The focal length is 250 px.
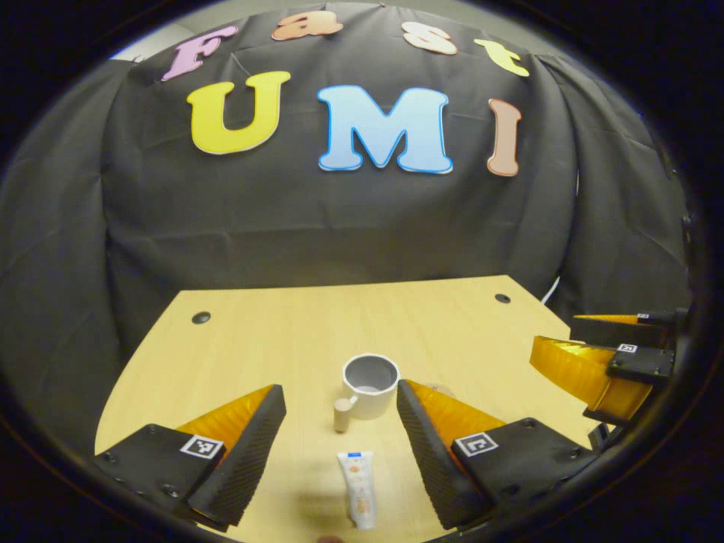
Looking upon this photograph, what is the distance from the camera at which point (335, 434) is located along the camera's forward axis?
0.249 meters

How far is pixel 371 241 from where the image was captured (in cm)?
63.3

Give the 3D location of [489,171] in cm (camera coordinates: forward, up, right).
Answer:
(57.1, 32.9, 38.0)

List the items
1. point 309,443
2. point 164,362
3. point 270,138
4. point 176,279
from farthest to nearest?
point 176,279 → point 270,138 → point 164,362 → point 309,443

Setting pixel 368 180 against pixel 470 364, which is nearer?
pixel 470 364

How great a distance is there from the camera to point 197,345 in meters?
0.380

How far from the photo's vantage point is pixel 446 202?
0.605 meters

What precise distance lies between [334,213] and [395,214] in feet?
0.522

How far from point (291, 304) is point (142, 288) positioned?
2.111ft

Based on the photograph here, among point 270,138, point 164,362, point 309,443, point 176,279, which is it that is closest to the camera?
point 309,443

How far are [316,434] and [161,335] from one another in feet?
1.399

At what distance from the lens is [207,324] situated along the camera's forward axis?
0.449m

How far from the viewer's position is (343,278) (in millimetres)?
671

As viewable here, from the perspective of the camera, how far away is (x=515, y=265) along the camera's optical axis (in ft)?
2.384

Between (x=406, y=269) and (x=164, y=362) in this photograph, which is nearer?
(x=164, y=362)

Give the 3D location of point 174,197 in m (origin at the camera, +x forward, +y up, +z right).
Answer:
(0.498, 0.247, -0.530)

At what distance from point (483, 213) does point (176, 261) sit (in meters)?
0.954

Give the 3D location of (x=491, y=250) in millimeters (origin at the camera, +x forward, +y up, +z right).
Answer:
(687, 78, 417)

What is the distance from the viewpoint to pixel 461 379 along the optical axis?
34.7 cm

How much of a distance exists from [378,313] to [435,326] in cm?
13.5

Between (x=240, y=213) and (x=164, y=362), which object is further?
(x=240, y=213)

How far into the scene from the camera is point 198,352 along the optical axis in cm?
36.3

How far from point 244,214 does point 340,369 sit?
488 millimetres
